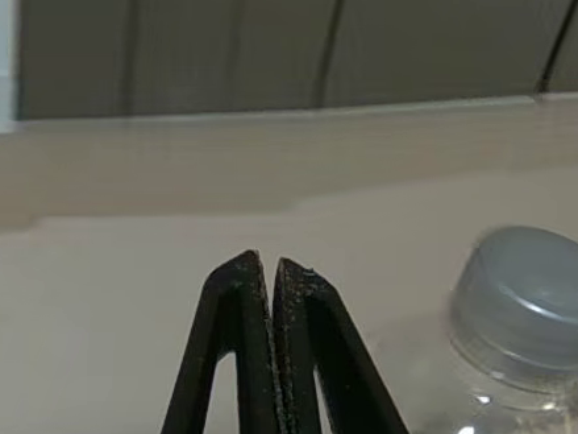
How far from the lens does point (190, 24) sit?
0.217 m

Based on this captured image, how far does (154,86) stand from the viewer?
22.2 cm

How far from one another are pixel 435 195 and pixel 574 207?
0.075 m

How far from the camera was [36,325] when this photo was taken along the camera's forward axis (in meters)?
0.269

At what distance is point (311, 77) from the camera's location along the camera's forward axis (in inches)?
9.55

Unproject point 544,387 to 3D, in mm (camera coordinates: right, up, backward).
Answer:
(52, -35, -179)

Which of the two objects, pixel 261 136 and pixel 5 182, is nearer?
pixel 5 182

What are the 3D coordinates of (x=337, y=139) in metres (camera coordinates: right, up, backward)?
(0.015, 0.024, -0.282)

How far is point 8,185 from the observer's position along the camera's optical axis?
236 mm

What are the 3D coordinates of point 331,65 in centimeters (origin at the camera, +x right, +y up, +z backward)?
(1.1, 4.1, -24.4)

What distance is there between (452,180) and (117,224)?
12.6 centimetres

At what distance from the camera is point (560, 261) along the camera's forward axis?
0.180 meters

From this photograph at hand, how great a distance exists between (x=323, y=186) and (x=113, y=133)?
7.9 cm

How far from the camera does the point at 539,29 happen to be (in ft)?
0.896

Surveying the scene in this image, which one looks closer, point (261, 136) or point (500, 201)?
point (261, 136)

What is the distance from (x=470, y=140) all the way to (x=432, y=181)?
0.062 ft

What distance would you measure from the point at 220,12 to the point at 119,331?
4.74 inches

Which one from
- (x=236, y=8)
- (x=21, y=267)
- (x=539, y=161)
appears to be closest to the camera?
(x=236, y=8)

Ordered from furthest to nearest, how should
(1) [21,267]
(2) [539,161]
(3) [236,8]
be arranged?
(2) [539,161] > (1) [21,267] > (3) [236,8]

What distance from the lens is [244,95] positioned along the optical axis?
0.772ft

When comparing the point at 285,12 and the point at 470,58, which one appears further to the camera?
the point at 470,58

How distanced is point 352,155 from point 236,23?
79mm

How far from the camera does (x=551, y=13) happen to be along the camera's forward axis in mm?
271
